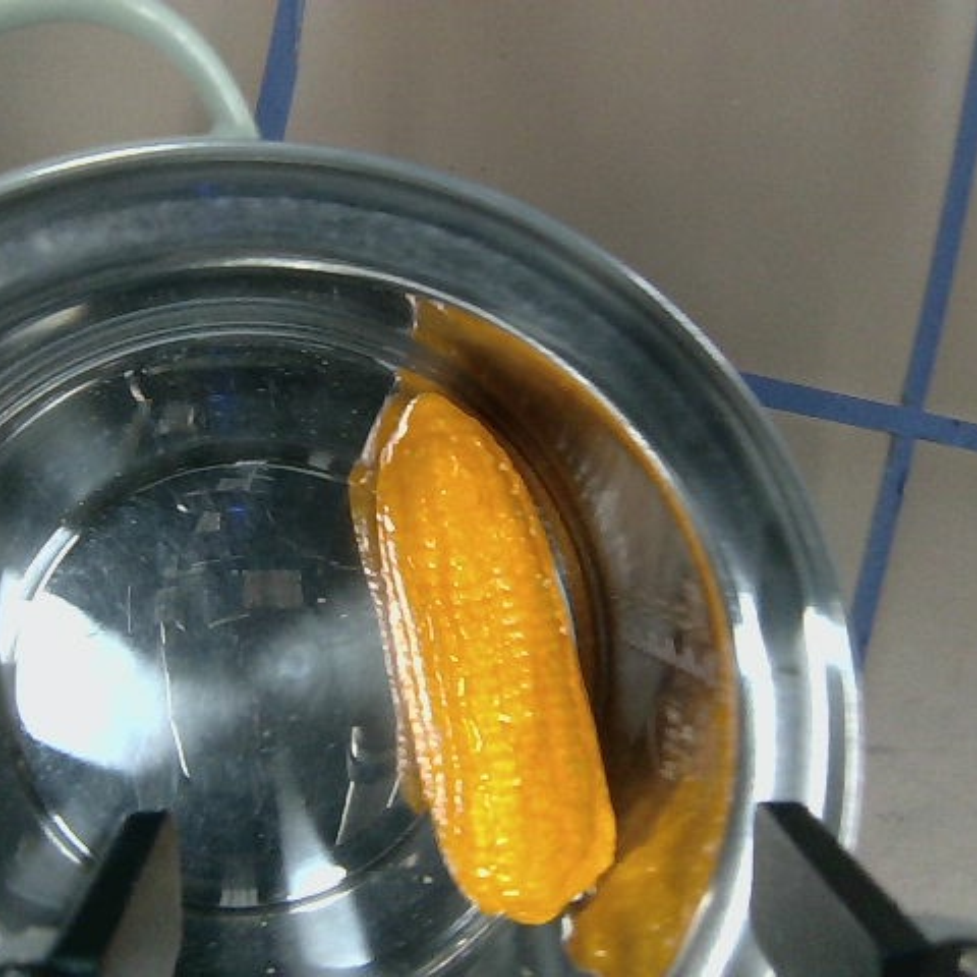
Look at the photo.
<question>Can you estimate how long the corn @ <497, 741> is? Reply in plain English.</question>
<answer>I'd say 5.3 inches.</answer>
